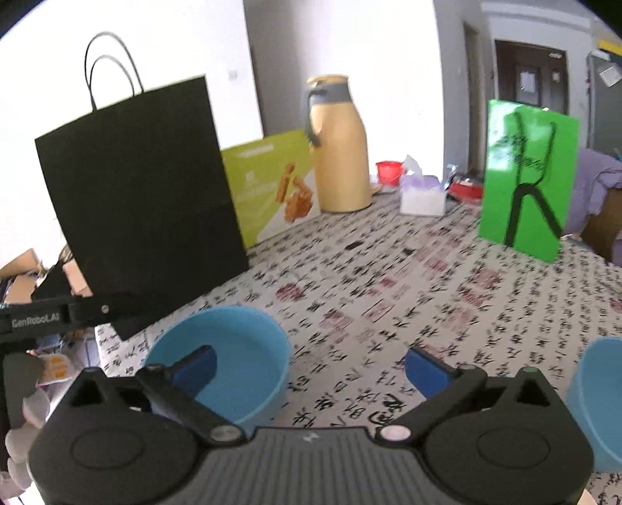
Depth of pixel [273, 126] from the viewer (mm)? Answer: approximately 4122 mm
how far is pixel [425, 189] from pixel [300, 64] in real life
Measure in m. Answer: approximately 3.682 m
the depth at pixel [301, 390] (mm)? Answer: approximately 302 mm
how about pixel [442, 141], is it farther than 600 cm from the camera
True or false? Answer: false
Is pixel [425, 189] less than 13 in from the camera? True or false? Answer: false
